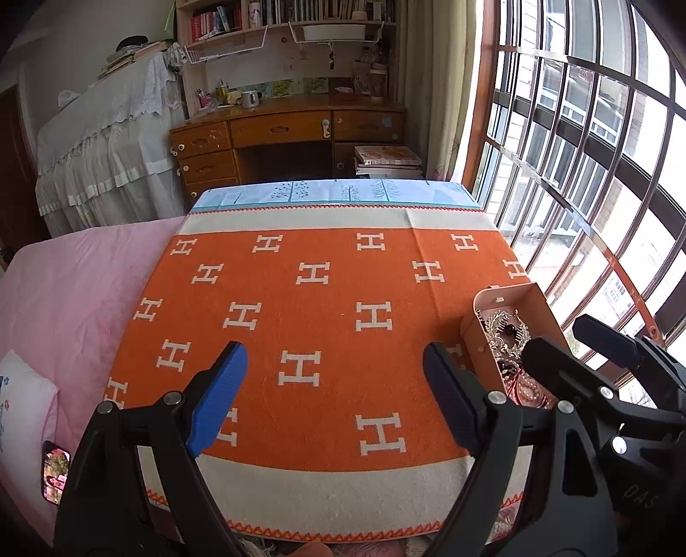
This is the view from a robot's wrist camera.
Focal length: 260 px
The orange blanket at (x=326, y=326) and the spot at (x=516, y=161): which is further from the camera?
=> the spot at (x=516, y=161)
Give the depth of the spot at (x=510, y=189) relative to the camera. [mm]
=> roughly 748 mm
depth of the spot at (x=474, y=408)
[mm]
=> roughly 68 mm
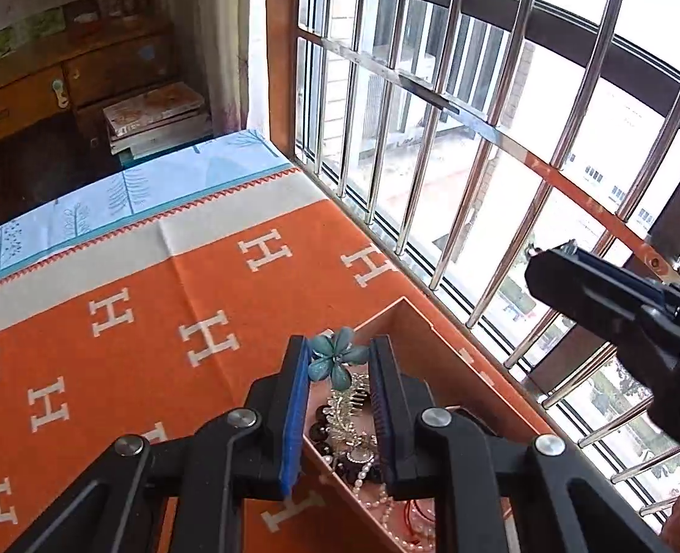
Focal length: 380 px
The pink jewellery box at (x=449, y=348) and the small blue flower ornament at (x=332, y=361): which is further from the camera?
=> the pink jewellery box
Give the depth of the spot at (x=287, y=372) relative to the camera. [mm]
=> roughly 98 mm
depth of the silver comb at (x=351, y=428)
[mm]
=> roughly 261 mm
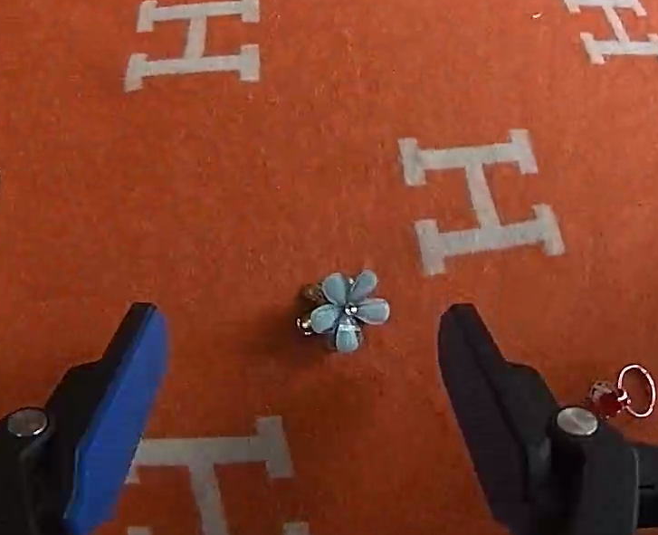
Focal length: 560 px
The red stone at (x=616, y=399) and the orange blanket at (x=230, y=154): which is further from the camera?
=> the orange blanket
Give the depth of the spot at (x=319, y=460) relative to the camera. [mm]
=> roughly 138 mm
depth of the spot at (x=262, y=514)
[mm]
=> roughly 132 mm
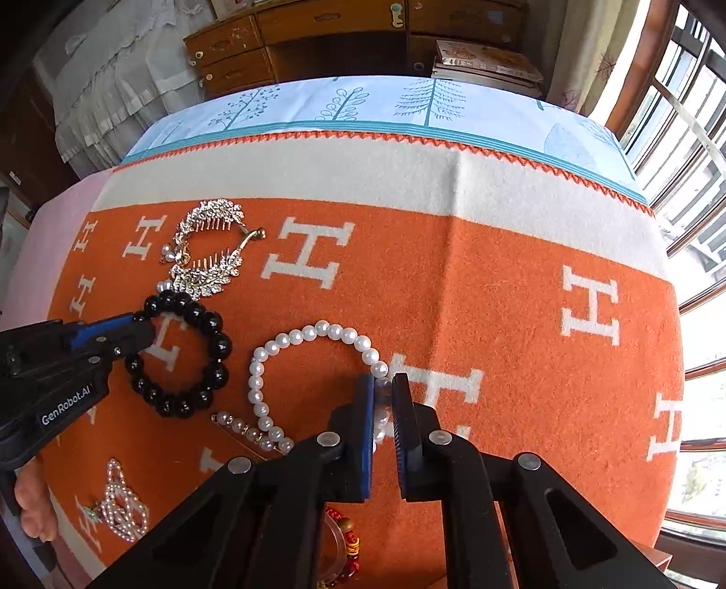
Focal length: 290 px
The spot at (x=354, y=280) and the spot at (x=413, y=412): which is further from the camera?
=> the spot at (x=354, y=280)
Give the depth of the pearl pin at (x=248, y=432) relative to the camera. [mm]
=> roughly 126 mm
depth of the spot at (x=543, y=455)
[mm]
=> roughly 103 mm
